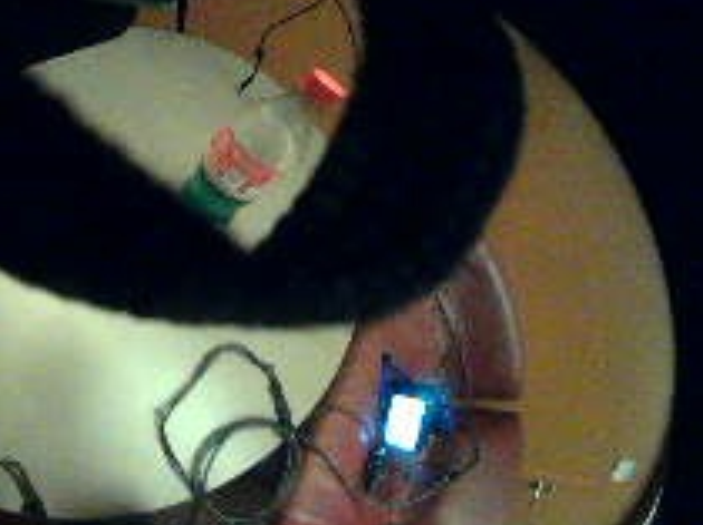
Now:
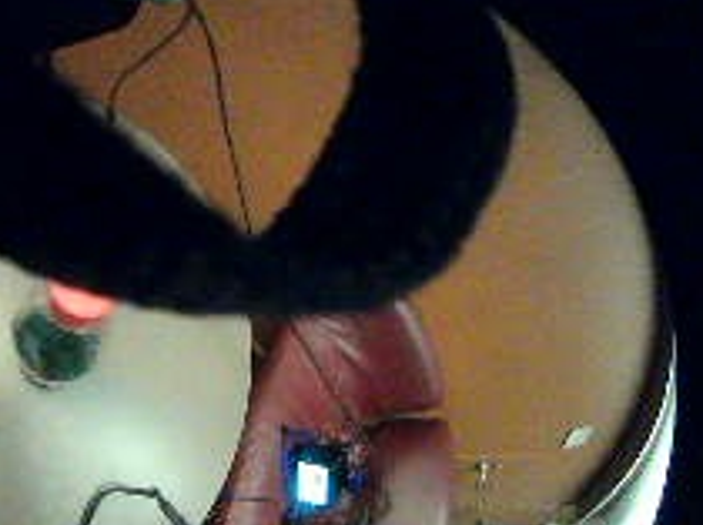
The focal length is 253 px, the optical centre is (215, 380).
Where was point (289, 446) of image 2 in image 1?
[388, 377]
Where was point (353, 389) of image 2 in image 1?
[444, 350]
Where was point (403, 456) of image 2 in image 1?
[478, 437]
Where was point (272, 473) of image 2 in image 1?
[370, 397]
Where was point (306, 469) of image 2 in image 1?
[401, 403]
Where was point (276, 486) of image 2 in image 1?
[371, 412]
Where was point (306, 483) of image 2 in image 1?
[398, 419]
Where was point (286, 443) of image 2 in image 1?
[385, 372]
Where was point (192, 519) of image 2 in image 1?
[293, 414]
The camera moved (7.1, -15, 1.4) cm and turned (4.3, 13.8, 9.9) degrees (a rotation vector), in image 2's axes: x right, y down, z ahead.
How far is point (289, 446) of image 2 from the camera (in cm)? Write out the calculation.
In image 1: (388, 377)
Lens distortion: too large to triangulate
Estimated depth ≈ 48.5 cm
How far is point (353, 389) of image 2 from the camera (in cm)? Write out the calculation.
In image 1: (444, 350)
Lens distortion: too large to triangulate
Estimated depth ≈ 67.7 cm
